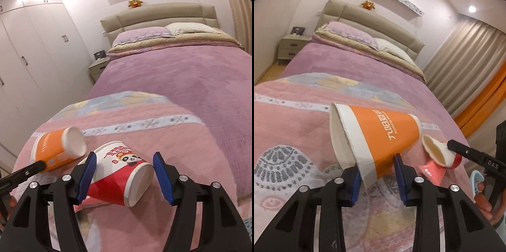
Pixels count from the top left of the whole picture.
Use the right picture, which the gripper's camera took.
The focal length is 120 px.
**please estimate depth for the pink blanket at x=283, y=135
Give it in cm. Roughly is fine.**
11

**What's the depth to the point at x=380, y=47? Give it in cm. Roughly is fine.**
126

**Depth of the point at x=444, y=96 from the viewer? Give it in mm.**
1936

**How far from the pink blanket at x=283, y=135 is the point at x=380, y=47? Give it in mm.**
1537

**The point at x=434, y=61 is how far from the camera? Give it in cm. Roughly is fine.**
213

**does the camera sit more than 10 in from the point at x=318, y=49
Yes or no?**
yes

